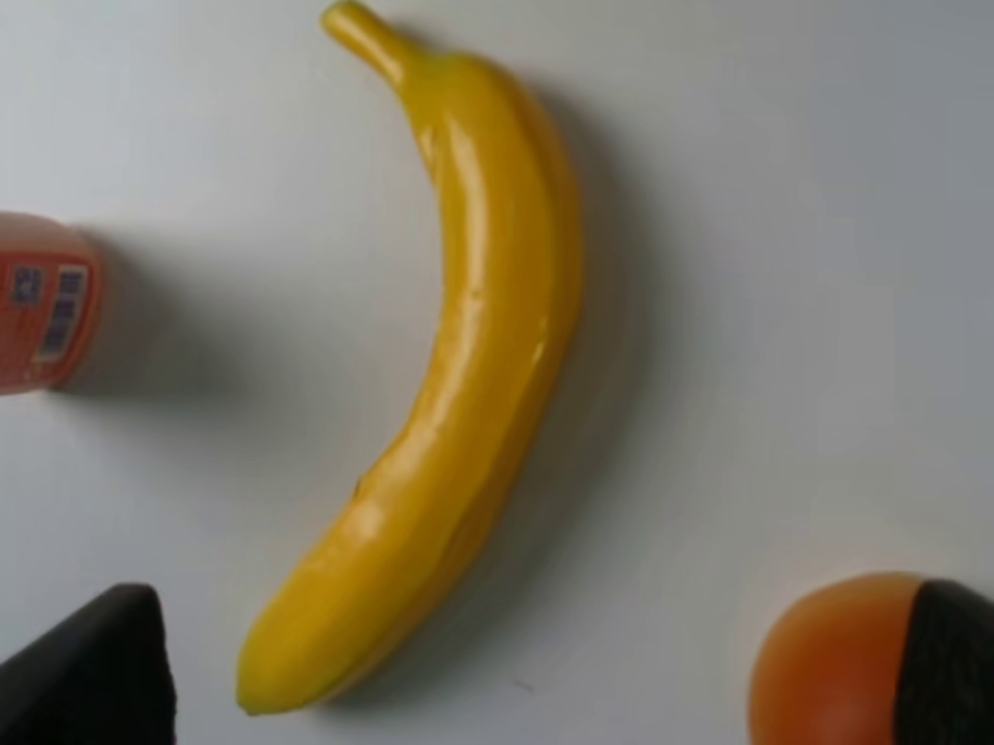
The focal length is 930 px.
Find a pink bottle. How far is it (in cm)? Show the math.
Pixel: (50, 267)
Edge pixels: (51, 221), (51, 385)
Size in the image = 385 - 221 = 164 px
True size ≈ 4.8 cm
Distance from the camera = focal length × true size / size in the image = 930 × 4.8 / 164 = 27.2 cm
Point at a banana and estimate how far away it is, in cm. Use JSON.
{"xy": [415, 523], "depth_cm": 22.0}
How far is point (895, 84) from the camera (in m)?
0.218
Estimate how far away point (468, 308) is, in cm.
21.6
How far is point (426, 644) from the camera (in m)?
0.257
